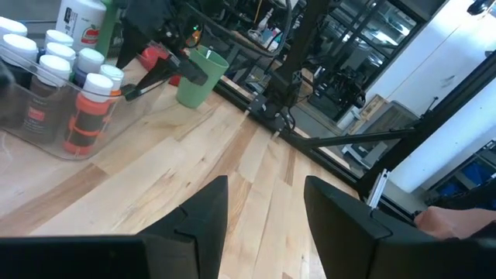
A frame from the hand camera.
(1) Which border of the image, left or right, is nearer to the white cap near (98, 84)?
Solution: left
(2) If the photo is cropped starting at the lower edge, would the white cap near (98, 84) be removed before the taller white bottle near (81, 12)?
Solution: yes
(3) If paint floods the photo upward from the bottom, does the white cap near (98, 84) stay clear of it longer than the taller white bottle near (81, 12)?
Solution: no
